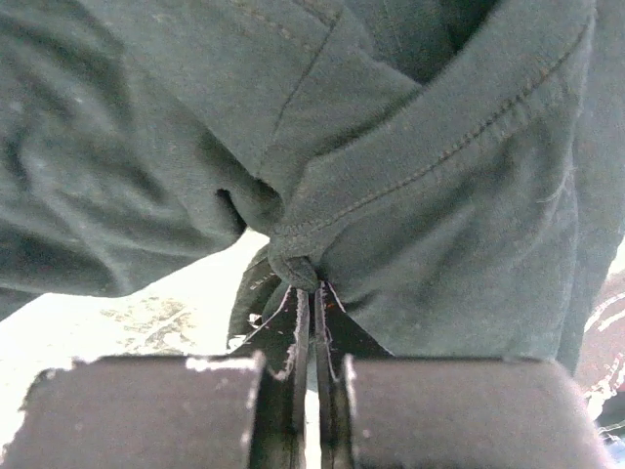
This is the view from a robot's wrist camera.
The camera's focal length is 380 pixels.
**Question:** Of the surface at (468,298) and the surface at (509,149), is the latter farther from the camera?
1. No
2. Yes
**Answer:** 1

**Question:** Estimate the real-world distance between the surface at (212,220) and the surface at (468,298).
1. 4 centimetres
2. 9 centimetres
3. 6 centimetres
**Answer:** 2

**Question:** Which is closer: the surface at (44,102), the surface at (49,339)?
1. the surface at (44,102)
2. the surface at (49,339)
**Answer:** 1

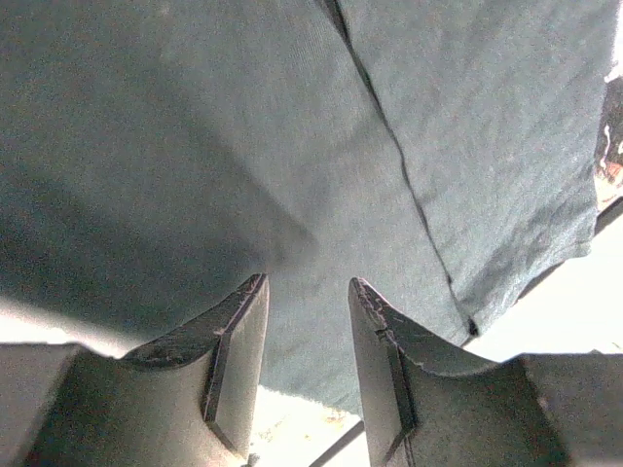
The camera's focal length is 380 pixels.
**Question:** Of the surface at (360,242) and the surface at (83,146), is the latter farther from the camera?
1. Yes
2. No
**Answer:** 2

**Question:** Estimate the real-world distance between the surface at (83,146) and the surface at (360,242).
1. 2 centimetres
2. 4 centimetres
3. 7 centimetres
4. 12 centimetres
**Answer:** 4

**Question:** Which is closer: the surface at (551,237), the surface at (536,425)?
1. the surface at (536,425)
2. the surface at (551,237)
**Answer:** 1

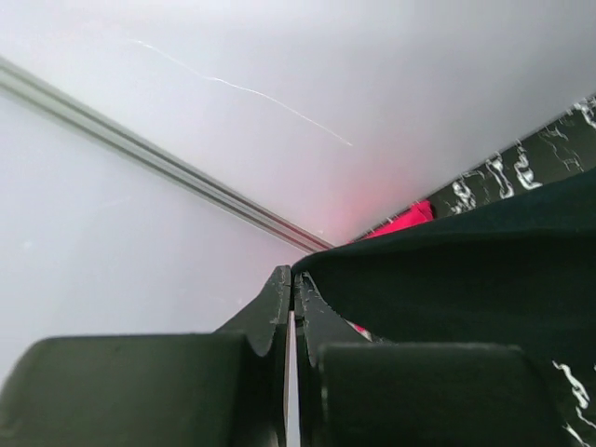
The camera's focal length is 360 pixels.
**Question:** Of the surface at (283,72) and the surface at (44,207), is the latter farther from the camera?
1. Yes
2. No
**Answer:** 2

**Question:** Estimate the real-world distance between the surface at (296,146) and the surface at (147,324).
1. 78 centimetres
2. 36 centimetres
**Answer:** 2

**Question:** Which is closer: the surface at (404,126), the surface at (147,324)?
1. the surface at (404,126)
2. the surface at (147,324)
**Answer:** 2

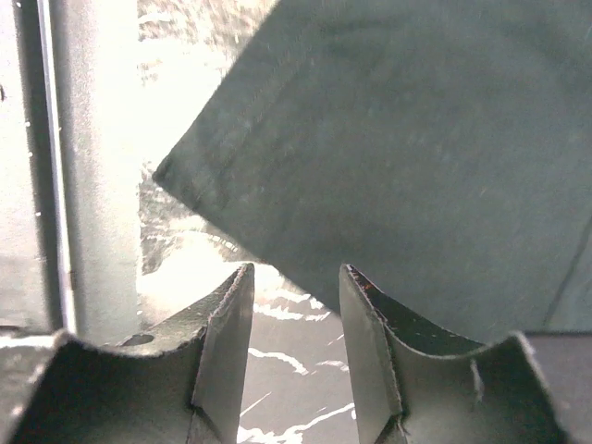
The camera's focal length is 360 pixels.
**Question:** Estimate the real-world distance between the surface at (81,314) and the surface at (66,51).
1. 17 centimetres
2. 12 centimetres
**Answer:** 2

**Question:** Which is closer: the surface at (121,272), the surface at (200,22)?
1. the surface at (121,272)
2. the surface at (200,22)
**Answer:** 2

